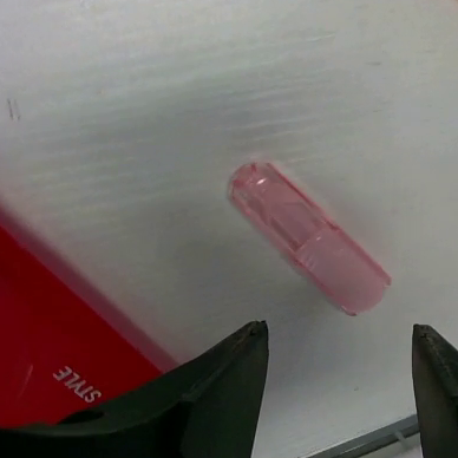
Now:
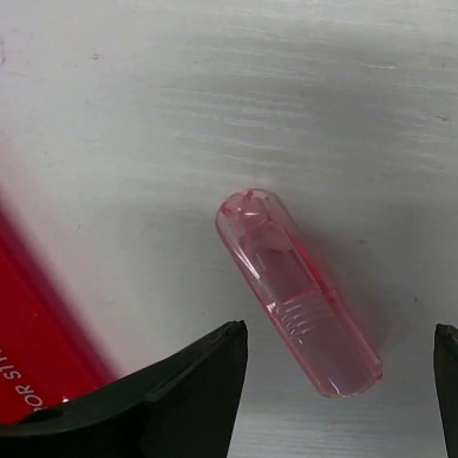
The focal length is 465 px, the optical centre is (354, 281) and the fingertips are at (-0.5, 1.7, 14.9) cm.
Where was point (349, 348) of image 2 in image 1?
[361, 266]
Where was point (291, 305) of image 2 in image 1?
[308, 245]
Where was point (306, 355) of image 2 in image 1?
[329, 283]
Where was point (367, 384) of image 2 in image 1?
[382, 292]
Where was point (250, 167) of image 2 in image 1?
[245, 145]
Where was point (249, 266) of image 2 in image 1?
[266, 222]
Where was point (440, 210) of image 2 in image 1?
[395, 135]
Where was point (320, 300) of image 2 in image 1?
[330, 234]
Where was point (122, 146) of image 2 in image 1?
[136, 160]
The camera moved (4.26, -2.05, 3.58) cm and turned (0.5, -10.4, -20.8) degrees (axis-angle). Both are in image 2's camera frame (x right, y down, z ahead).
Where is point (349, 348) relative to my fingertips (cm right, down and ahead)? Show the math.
In image 1: (361, 266)
Lens distortion: small
With the camera's turn undone = (361, 266) rotated by (-0.5, 10.4, 20.8) degrees = (449, 289)
Shift in x = 449 - 349 = 100 px
Pixels from centre = 449 - 354 = 95 px
Depth = (focal length * move right - pixels from centre * move ahead) / shift = (465 * 4.26 - 95 * 3.58) / 100 = (1980.9 - 340.1) / 100 = 1640.8 / 100 = 16.4 cm
Right of the camera = (x - centre x) * depth / focal length = (349 - 354) * 16.4 / 465 = -0.2 cm
Down from the camera = (y - centre y) * depth / focal length = (348 - 281) * 16.4 / 465 = 2.4 cm
Offset = (right, down, depth) - fingertips = (-0.2, 2.4, 16.4) - (-0.5, 1.7, 14.9) = (0.3, 0.7, 1.5) cm
If I closed now, would that point be between the fingertips? maybe
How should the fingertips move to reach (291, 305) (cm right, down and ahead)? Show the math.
In image 1: (308, 245)
Lens distortion: small
With the camera's turn undone = (308, 245) rotated by (-0.5, 10.4, 20.8) degrees = (406, 250)
Shift in x = 406 - 291 = 115 px
Pixels from centre = 406 - 354 = 52 px
Depth = (focal length * move right - pixels from centre * move ahead) / shift = (465 * 4.26 - 52 * 3.58) / 115 = (1980.9 - 186.16) / 115 = 1794.74 / 115 = 15.6 cm
Right of the camera = (x - centre x) * depth / focal length = (291 - 354) * 15.6 / 465 = -2.1 cm
Down from the camera = (y - centre y) * depth / focal length = (305 - 281) * 15.6 / 465 = 0.8 cm
Offset = (right, down, depth) - fingertips = (-2.1, 0.8, 15.6) - (-0.5, 1.7, 14.9) = (-1.6, -0.9, 0.7) cm
If I closed now, would that point be between the fingertips? maybe
